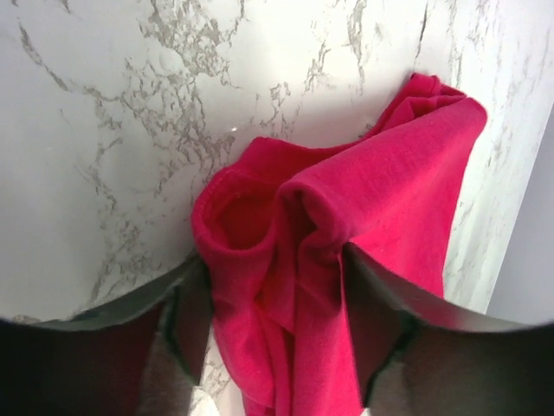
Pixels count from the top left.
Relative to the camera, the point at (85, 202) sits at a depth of 111 millimeters.
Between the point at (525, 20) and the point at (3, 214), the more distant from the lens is the point at (525, 20).
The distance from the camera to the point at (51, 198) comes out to 103 millimeters.
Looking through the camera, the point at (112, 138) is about 111 millimeters away.
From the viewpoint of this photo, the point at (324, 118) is 180 millimeters away.
